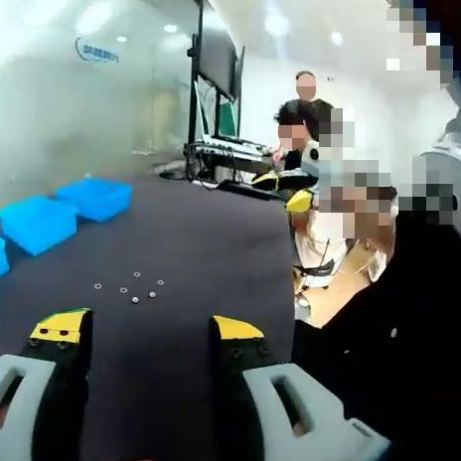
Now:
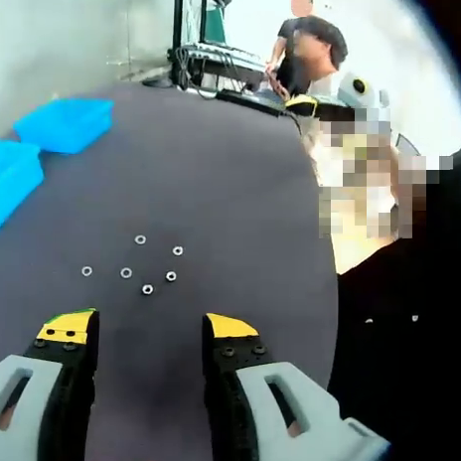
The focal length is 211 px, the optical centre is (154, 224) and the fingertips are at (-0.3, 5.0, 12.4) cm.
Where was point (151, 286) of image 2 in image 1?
[137, 298]
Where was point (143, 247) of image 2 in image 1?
[138, 278]
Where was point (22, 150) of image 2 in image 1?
[62, 206]
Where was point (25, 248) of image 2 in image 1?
[56, 270]
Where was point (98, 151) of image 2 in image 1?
[117, 221]
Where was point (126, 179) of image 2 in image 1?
[135, 240]
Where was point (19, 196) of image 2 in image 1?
[56, 238]
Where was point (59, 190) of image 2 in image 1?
[85, 242]
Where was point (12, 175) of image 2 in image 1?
[56, 221]
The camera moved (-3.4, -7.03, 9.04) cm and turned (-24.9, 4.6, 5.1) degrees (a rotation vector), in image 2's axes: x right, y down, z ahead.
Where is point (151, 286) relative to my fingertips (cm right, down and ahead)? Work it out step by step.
Match in image 1: (137, 298)
Lens distortion: small
Corrected for the turn = (137, 298) rotated by (24.9, -4.6, -5.1) degrees = (123, 206)
Shift in y = 206 − 286 = -80 px
Pixels from centre = 206 − 224 = -18 px
Depth = (focal length × move down − pixels from centre × move ahead) / shift = (211 × (-7.03) − (-18) × 9.04) / (-80) = (-1483.33 − (-162.72)) / (-80) = -1320.61 / (-80) = 16.5 cm
Right of the camera ≈ -0.2 cm
Down from the camera ≈ 5.0 cm
Offset = (right, down, depth) − fingertips = (-0.2, 5.0, 16.5) − (-0.3, 5.0, 12.4) = (0.1, 0.0, 4.1) cm
Between the fingers? no
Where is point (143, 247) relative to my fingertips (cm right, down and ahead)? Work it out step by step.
Match in image 1: (138, 278)
Lens distortion: small
Corrected for the turn = (138, 278) rotated by (24.9, -4.6, -5.1) degrees = (122, 187)
Shift in y = 187 − 247 = -60 px
Pixels from centre = 187 − 224 = -37 px
Depth = (focal length × move down − pixels from centre × move ahead) / shift = (211 × (-7.03) − (-37) × 9.04) / (-60) = (-1483.33 − (-334.48)) / (-60) = -1148.85 / (-60) = 19.1 cm
Right of the camera = (x − centre x) × depth / focal length = (143 − 154) × 19.1 / 211 = -1.0 cm
Down from the camera = (y − centre y) × depth / focal length = (247 − 224) × 19.1 / 211 = 2.1 cm
Offset = (right, down, depth) − fingertips = (-1.0, 2.1, 19.1) − (-0.3, 5.0, 12.4) = (-0.7, -2.9, 6.7) cm
Between the fingers? no
